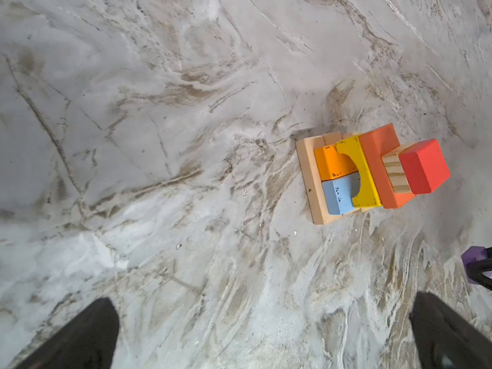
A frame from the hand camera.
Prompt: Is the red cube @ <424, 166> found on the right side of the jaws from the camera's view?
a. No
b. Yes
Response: b

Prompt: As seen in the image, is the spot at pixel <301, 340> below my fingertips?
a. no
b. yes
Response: b

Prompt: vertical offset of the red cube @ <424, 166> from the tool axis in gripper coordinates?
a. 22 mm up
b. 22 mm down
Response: b

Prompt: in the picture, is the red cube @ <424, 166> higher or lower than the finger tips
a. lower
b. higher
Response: b

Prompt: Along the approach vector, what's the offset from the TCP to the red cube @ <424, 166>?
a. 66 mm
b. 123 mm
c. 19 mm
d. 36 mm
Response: b

